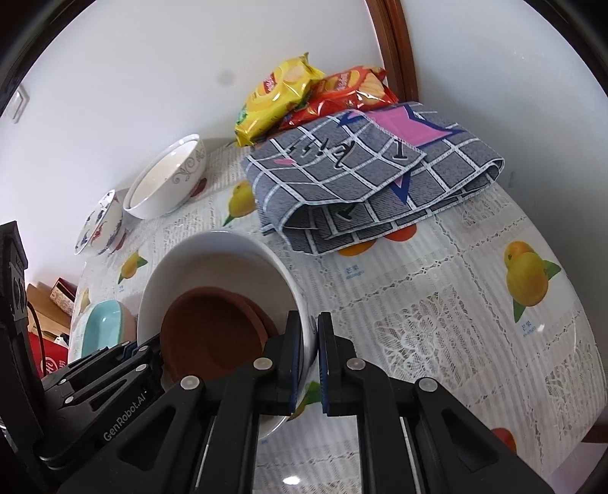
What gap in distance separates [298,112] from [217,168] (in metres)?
0.180

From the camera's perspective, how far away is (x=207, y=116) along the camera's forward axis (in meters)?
0.395

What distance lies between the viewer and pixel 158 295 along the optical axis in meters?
0.135

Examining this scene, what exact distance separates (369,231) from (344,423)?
0.166 meters

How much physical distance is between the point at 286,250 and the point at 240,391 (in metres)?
0.184

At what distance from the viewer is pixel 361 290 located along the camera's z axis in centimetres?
19.5

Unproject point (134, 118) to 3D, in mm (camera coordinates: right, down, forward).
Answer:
(-374, -300, 326)

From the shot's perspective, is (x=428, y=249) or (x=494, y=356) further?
(x=428, y=249)

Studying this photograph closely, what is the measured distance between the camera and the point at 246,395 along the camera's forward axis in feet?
0.199

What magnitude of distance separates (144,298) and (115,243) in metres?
0.433

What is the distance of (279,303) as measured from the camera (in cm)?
13.0

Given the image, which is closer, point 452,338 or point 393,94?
point 452,338

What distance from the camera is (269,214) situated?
19.7cm

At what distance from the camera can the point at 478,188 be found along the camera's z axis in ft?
0.598

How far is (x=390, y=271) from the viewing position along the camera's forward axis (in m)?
0.195

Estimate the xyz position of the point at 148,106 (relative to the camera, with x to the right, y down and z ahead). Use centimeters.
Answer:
(-33.4, -31.9, 32.2)

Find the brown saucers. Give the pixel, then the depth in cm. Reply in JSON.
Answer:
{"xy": [209, 334], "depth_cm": 13.2}

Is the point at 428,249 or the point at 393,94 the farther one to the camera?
the point at 393,94
